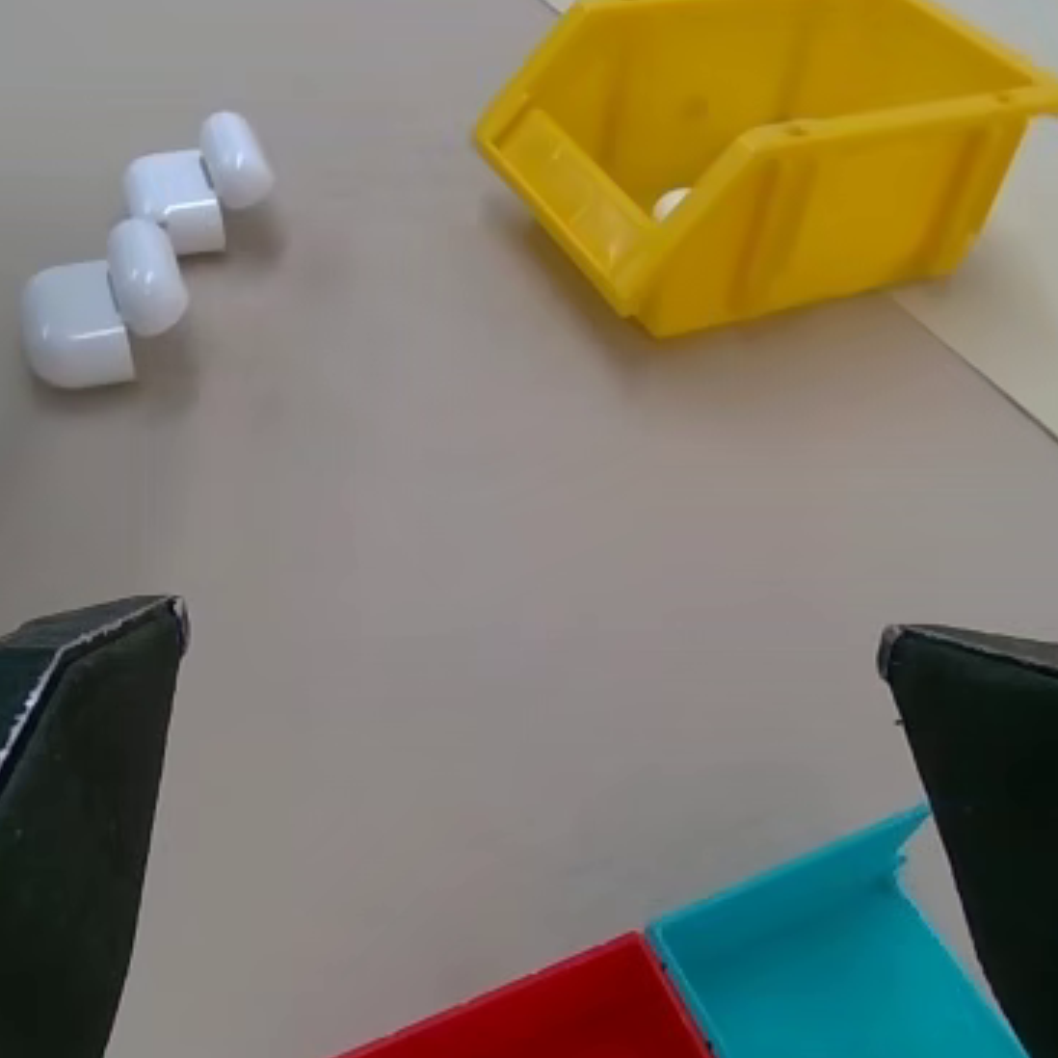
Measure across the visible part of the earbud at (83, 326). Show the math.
Real span ≈ 5.3 cm
Edge pixels: (30, 360), (177, 269)
Span in pixels = √((177 - 30)² + (360 - 269)²) = 173 px
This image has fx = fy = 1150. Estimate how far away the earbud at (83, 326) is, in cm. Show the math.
Distance = focal length × real span / span in pixels = 1150 × 5.3 / 173 = 35.2 cm
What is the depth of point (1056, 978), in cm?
7.6
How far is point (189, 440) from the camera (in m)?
0.340
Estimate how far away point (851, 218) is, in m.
0.378
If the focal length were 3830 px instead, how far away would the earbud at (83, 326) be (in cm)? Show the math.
Distance = focal length × real span / span in pixels = 3830 × 5.3 / 173 = 117.3 cm
